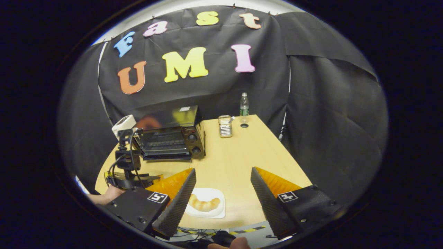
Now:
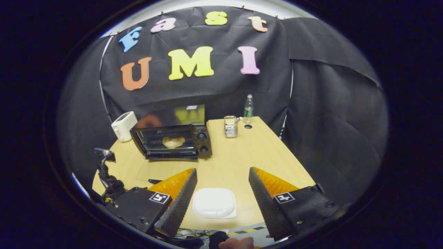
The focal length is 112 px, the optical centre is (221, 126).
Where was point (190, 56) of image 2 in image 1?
[184, 58]
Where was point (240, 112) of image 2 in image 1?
[236, 111]
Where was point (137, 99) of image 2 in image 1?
[135, 103]
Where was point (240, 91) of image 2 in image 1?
[236, 90]
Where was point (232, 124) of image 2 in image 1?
[227, 124]
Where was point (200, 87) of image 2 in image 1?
[196, 88]
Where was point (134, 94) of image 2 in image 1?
[132, 97]
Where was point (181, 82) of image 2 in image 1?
[177, 84]
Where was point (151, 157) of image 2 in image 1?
[148, 158]
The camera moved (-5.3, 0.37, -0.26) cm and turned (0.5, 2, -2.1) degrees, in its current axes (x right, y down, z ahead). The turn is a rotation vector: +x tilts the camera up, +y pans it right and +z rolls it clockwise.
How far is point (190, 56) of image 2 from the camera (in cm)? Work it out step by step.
Same point in image 1: (184, 58)
Lens distortion: too large to triangulate
Depth by eye ≈ 69.4 cm
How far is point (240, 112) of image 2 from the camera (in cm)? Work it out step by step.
Same point in image 1: (236, 111)
Lens distortion: small
Corrected for the turn = (236, 111) rotated by (-0.5, -2, 2.1) degrees = (233, 113)
Parallax in x = 233 − 240 = -7 px, too small to triangulate
Depth by eye ≈ 99.7 cm
